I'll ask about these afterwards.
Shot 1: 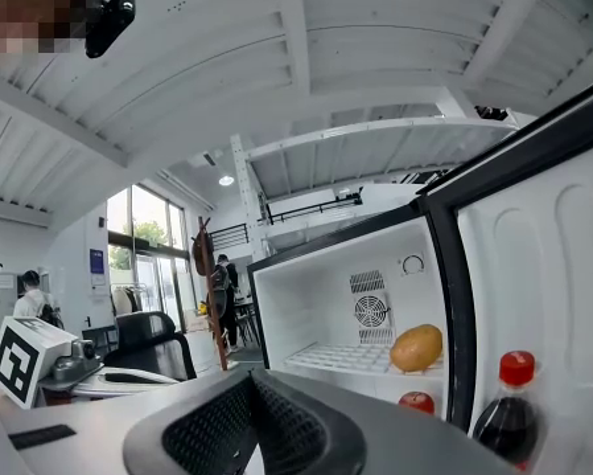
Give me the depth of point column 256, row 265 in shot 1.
approximately 461mm
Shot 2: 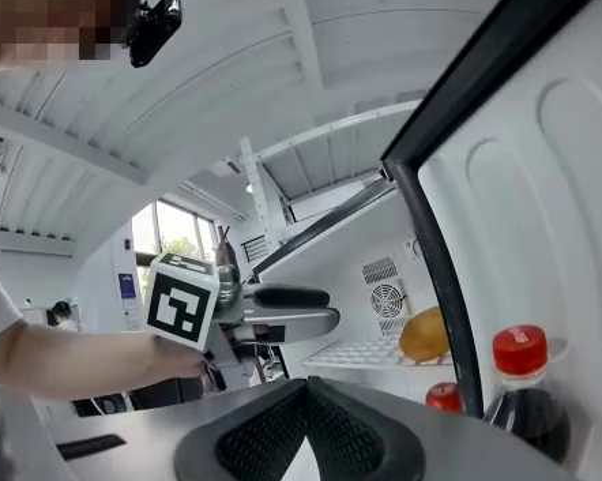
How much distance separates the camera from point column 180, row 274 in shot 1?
approximately 5157mm
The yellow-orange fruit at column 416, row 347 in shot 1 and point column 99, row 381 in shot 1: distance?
approximately 410mm
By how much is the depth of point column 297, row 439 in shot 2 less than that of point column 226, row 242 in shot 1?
6407mm
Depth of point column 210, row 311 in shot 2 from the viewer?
approximately 157mm
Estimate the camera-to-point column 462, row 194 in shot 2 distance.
approximately 119mm
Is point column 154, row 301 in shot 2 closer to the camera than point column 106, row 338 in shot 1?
yes
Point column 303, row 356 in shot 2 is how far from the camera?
approximately 445mm
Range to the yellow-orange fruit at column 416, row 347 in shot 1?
approximately 271mm
